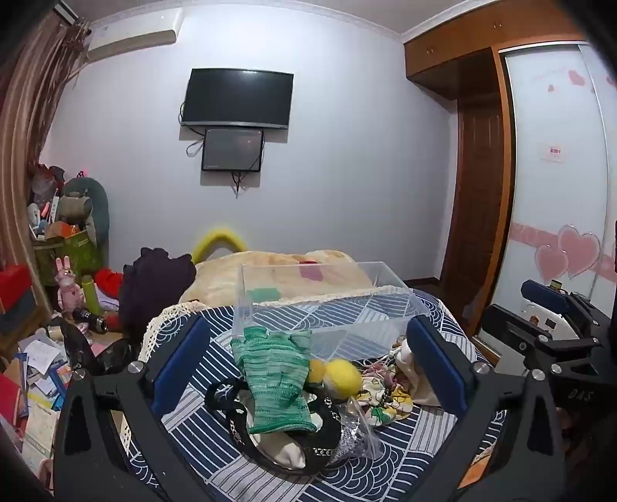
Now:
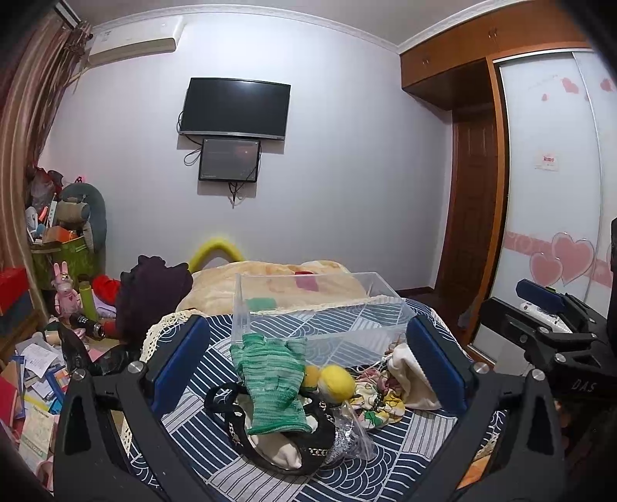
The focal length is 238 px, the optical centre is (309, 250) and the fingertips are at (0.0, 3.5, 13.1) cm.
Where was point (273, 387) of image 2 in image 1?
[275, 384]
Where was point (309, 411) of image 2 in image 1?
[314, 408]
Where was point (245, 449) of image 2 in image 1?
[246, 447]
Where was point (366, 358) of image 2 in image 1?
[373, 351]
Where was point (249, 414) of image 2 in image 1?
[251, 411]
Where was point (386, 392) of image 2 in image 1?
[394, 387]
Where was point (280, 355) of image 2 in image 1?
[284, 349]
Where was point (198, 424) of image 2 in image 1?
[198, 422]
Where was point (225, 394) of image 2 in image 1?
[226, 389]
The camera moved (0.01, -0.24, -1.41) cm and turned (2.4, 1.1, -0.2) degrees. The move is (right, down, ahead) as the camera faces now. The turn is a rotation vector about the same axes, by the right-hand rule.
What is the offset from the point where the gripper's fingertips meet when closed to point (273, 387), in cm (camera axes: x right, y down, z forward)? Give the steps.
In image 1: (275, 384)
Lens distortion: too large to triangulate
Estimated depth ≈ 19.0 cm
Right of the camera ≈ -3.3 cm
Down from the camera ≈ 12.6 cm
Offset = (right, down, depth) - fingertips = (-3.3, 12.6, 19.0) - (0.0, 3.5, 13.1) = (-3.3, 9.1, 5.9) cm
Between the fingers? no
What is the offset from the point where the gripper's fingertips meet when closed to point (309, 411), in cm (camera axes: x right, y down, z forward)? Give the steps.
In image 1: (314, 408)
Lens distortion: too large to triangulate
Estimated depth ≈ 19.6 cm
Right of the camera ≈ 0.0 cm
Down from the camera ≈ 15.9 cm
Offset = (right, down, depth) - fingertips = (0.0, 15.9, 19.6) - (0.0, 3.5, 13.1) = (0.0, 12.4, 6.5) cm
Between the fingers? no
